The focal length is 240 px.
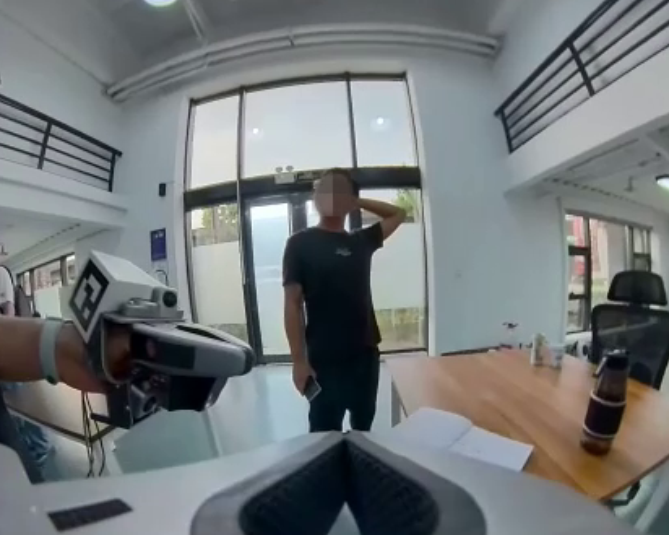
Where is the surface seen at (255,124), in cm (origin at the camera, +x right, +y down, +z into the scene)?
(-124.7, -231.8, 373.0)

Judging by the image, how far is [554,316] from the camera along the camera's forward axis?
3049mm

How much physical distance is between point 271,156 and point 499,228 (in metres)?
3.49

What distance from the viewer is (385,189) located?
11.836 ft

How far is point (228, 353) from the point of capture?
18.1cm

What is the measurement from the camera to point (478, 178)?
126.97 inches

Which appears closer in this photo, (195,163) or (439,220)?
(439,220)

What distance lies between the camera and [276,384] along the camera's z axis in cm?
281.6

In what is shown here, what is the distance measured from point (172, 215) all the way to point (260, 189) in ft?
4.47

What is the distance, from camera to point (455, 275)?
315.7 centimetres

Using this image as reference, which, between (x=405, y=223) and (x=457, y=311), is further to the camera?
(x=405, y=223)

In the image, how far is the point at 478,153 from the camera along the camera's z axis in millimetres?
3243

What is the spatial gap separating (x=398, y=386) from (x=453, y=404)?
247 millimetres

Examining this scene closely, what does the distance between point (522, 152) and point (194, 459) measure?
4.79 meters

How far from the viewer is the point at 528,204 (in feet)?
10.42

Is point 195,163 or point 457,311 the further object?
point 195,163

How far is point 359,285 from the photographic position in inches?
46.08

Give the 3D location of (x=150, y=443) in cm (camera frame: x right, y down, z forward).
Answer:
(-165.2, 144.0, 151.1)

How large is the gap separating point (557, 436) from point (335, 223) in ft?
3.91

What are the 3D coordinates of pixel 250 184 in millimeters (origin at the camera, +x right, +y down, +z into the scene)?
(-1237, -1259, 3608)

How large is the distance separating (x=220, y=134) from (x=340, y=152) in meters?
2.01
